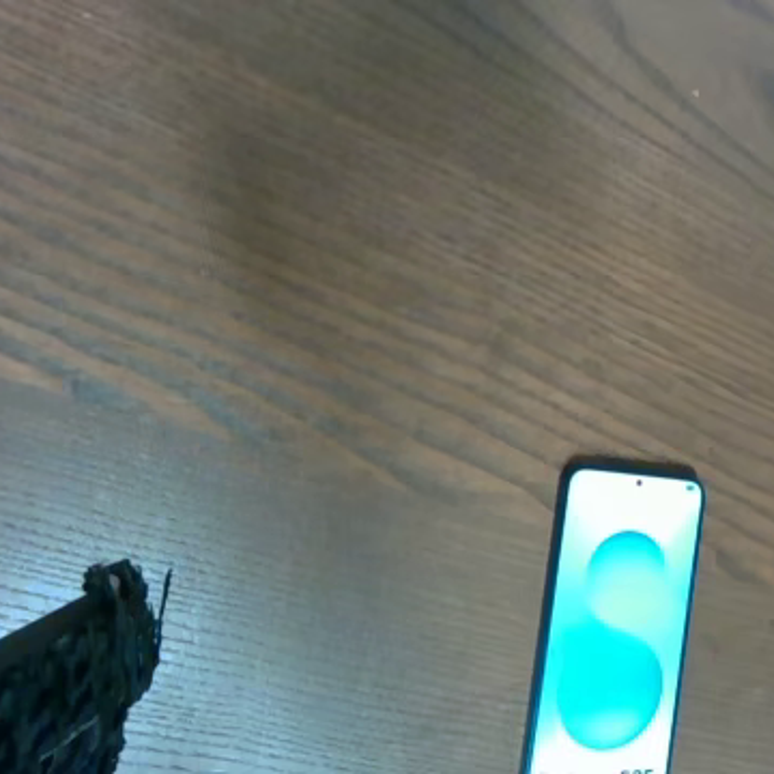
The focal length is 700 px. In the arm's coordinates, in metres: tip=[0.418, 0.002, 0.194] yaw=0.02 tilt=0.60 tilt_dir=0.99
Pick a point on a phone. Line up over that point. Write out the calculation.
Phone: pixel (631, 504)
Going straight down, the gripper lands at: (297, 485)
Offset right in the image ~ 0.149 m
Offset up in the image ~ -0.012 m
Image right, in the arm's axes = (cos(yaw), sin(yaw)) = (cos(0.02), sin(0.02)) = (1.000, 0.020)
Image up, in the arm's axes = (-sin(yaw), cos(yaw)) = (-0.020, 1.000)
Move = offset right * image right + offset up * image up = 0.149 * (1.000, 0.020) + (-0.012) * (-0.020, 1.000) = (0.149, -0.009) m
Target = tip + move = (0.418, 0.002) + (0.149, -0.009) = (0.567, -0.007) m
Length of the move = sqrt(0.149**2 + (-0.009)**2) = 0.149 m
Lined up before the move (within 0.02 m)? 0.149 >= 0.02, so no
